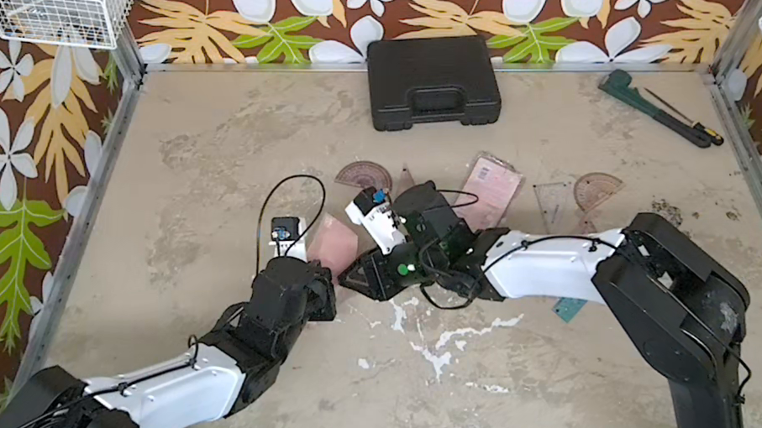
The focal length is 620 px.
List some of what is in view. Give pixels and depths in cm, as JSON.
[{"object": "pink protractor", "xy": [591, 189], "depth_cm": 105.3}, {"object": "green pipe wrench", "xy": [617, 82], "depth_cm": 119.5}, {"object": "black plastic tool case", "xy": [411, 79], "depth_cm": 117.1}]
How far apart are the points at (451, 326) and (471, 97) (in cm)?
40.0
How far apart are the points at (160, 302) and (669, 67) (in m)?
1.057
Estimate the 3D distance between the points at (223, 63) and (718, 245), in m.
0.975
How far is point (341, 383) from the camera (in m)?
0.862
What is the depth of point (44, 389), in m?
0.461
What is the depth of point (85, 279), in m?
0.963
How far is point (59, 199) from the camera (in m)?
1.012
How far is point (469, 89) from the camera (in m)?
1.114
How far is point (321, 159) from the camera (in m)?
1.098
